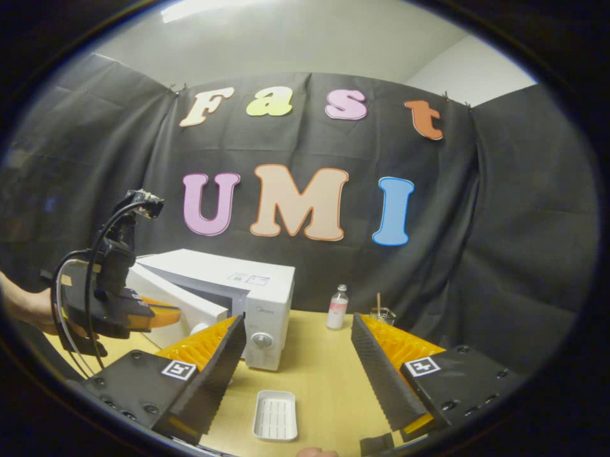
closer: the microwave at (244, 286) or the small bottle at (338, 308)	microwave
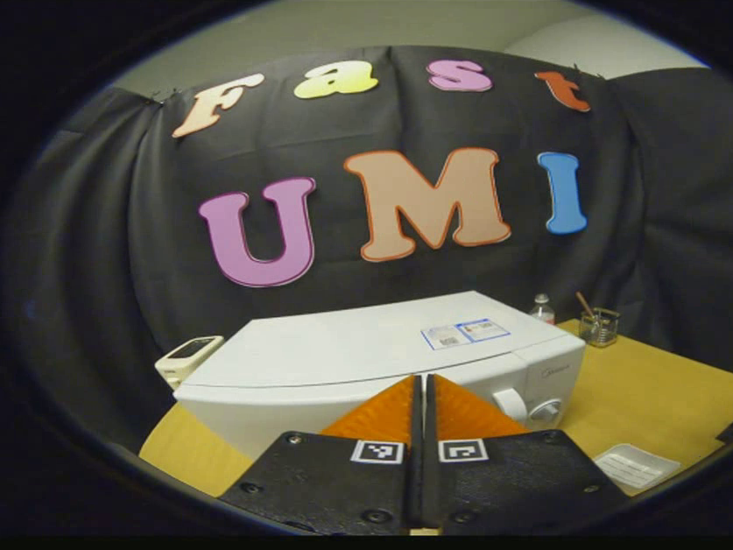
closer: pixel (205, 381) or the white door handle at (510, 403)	white door handle at (510, 403)
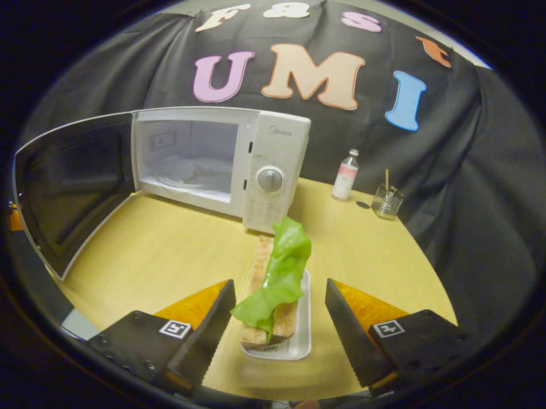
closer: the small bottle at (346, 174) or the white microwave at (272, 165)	white microwave
